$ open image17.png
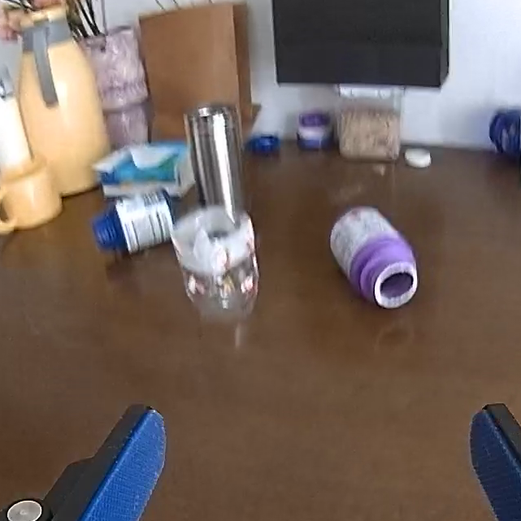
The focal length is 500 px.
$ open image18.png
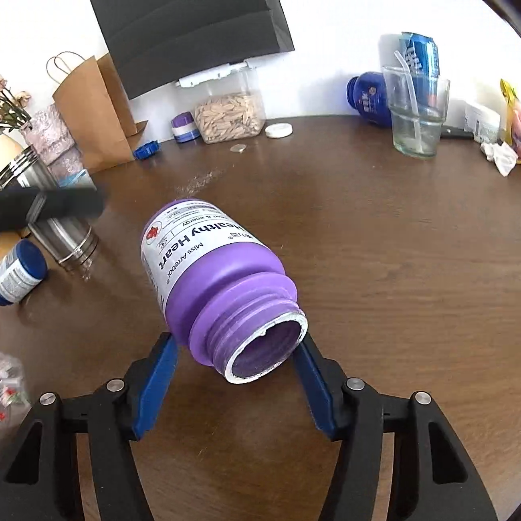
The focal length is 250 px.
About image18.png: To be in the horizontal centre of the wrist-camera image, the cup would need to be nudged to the left.
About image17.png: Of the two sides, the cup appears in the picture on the left.
